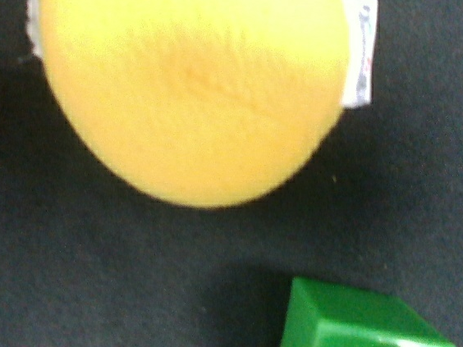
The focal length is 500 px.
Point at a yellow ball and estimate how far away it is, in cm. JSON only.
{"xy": [196, 67], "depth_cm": 8.6}
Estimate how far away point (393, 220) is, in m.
0.145
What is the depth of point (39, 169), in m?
0.148
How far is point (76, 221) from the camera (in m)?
0.147
